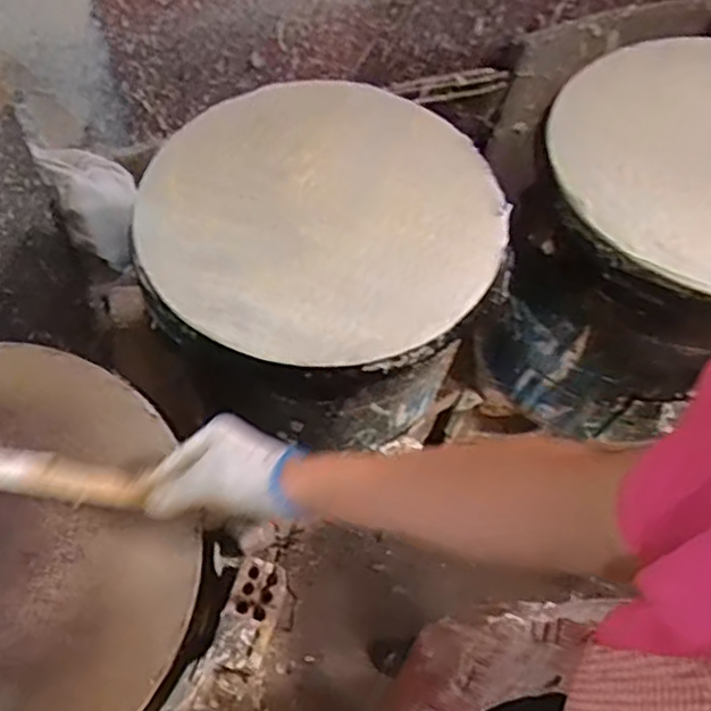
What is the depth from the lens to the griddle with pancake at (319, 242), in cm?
72.5
